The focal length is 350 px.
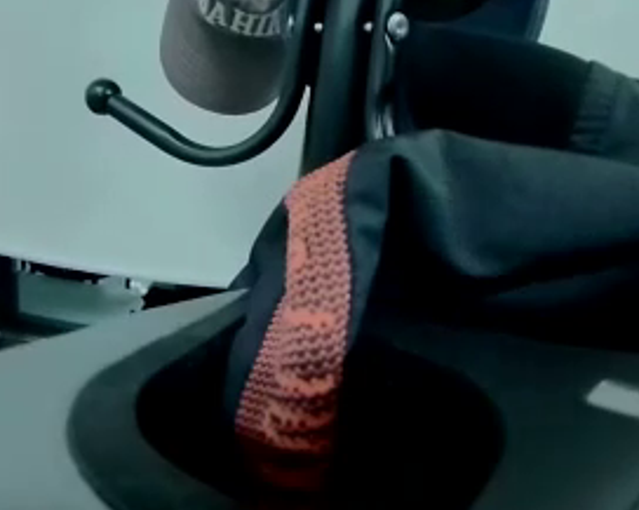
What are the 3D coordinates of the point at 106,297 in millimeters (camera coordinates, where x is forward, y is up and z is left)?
(1018, -165, 636)

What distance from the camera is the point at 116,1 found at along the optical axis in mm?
350

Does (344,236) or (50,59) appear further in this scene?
(50,59)

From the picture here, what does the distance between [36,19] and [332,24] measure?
496 millimetres

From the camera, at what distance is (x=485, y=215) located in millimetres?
92

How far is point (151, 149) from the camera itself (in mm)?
459

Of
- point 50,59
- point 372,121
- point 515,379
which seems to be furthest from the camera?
point 50,59

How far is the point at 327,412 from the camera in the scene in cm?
8.8

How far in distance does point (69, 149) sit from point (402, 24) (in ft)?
1.636

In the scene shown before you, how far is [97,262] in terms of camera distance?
0.505 metres

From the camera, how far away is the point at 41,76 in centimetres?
36.3

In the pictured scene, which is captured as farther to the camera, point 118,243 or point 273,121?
point 118,243

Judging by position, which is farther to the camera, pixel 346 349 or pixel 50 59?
pixel 50 59

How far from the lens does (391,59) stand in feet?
0.415

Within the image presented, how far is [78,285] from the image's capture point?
3.372 ft

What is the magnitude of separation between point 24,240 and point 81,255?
9.4 centimetres

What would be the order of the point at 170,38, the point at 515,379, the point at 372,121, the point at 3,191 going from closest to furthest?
the point at 515,379 < the point at 372,121 < the point at 170,38 < the point at 3,191

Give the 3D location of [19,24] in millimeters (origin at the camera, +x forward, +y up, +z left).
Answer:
(319, 289, 427)

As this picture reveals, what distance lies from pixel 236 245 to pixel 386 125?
0.456 m

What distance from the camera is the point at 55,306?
867mm

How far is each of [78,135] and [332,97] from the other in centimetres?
45.3

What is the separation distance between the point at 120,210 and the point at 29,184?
148mm

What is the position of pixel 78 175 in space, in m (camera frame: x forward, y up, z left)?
(0.441, 0.094, 0.349)
